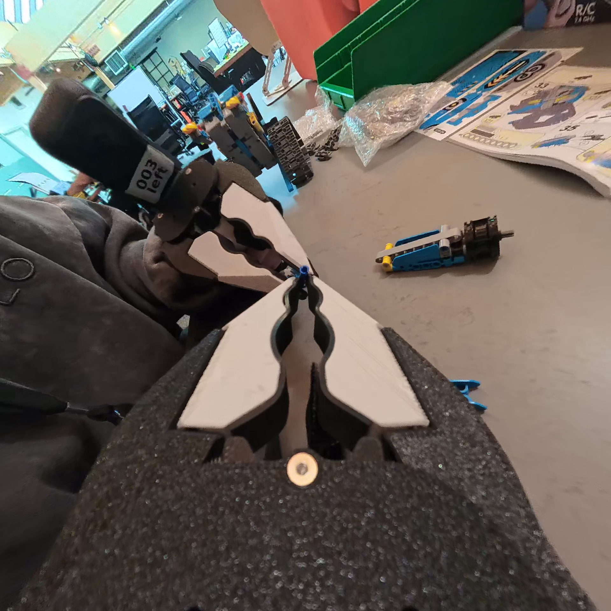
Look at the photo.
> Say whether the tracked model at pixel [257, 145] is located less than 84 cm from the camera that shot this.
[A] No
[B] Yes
B
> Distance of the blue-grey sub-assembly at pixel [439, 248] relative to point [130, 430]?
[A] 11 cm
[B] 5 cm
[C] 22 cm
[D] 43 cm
C
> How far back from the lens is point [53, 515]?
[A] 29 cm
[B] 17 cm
B
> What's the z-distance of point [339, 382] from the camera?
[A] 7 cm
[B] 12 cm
A
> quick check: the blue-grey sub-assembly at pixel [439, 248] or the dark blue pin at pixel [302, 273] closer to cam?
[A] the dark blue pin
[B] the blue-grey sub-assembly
A
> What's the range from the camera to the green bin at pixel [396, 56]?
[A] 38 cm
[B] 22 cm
A
